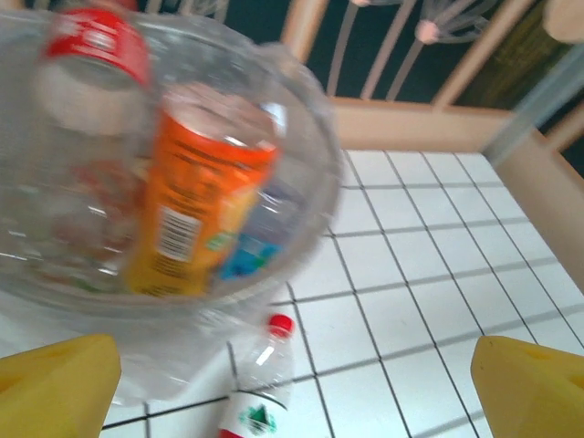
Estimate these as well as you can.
**Estimate the red-labelled bottle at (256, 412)'s position minus the fingertip point, component-wise along the camera axes x right, y down, z forward, in mm.**
(-34, 154, 259)

**Starting at the gripper's fingertips, how far do you go along each camera axis (x right, y down, z forward) to get to the red-and-white label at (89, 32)? Answer in mm as x, y, z.**
(-119, -145, 117)

